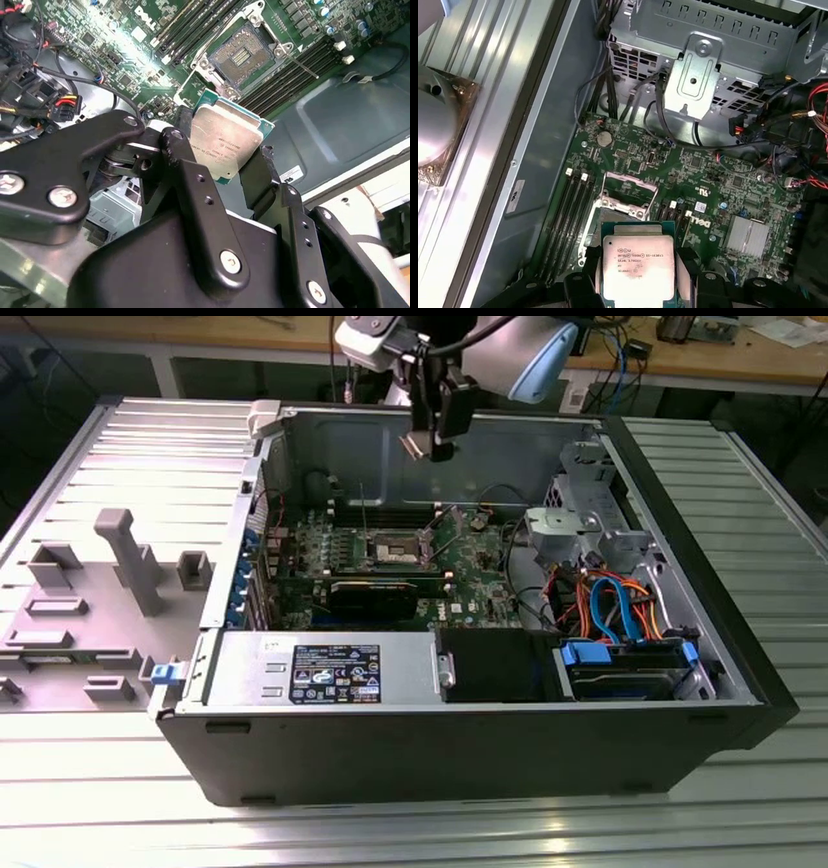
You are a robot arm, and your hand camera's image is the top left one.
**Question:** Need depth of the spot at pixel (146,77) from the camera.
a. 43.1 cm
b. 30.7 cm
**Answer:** b.

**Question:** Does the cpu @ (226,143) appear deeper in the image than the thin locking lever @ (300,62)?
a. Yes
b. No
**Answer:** b.

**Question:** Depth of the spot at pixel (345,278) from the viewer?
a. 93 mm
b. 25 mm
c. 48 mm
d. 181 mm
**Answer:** a.

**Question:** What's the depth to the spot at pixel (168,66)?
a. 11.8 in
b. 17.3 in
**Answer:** a.

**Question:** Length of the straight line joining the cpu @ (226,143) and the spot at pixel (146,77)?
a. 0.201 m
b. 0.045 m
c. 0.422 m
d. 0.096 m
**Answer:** a.

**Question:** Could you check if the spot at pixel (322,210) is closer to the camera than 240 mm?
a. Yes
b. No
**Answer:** a.

